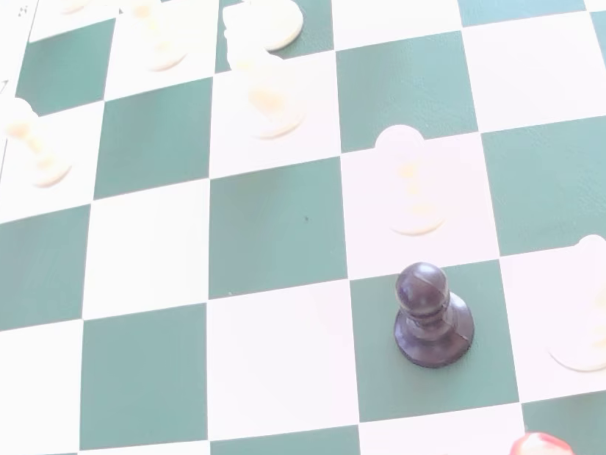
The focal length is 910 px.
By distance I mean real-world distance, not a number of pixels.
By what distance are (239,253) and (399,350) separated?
0.160 feet

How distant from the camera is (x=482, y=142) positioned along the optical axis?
225 millimetres

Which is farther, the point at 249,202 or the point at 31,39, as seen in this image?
the point at 31,39

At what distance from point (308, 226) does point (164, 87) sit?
66 millimetres

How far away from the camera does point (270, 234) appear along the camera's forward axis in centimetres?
23.0

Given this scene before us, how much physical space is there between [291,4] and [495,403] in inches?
5.07

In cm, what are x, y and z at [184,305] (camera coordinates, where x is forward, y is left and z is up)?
(22.8, 3.0, -1.9)

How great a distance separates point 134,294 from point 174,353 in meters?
0.021

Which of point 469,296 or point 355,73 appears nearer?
point 469,296

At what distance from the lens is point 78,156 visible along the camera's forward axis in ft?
0.843

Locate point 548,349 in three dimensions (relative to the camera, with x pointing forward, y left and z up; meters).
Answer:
(0.199, -0.055, -0.028)

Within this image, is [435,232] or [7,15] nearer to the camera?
[435,232]

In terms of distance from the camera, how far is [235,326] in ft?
0.726

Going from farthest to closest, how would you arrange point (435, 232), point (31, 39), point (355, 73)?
point (31, 39)
point (355, 73)
point (435, 232)

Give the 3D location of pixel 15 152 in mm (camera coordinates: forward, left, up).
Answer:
(265, 90, 24)

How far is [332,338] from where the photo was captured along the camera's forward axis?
0.214 meters

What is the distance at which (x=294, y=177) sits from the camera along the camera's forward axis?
0.234 m

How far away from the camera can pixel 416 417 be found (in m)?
0.201

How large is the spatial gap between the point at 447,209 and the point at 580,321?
0.141 feet

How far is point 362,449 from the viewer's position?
20.1cm

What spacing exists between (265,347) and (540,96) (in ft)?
0.308

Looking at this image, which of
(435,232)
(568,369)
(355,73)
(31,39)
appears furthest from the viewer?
(31,39)

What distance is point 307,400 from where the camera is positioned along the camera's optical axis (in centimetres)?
20.9
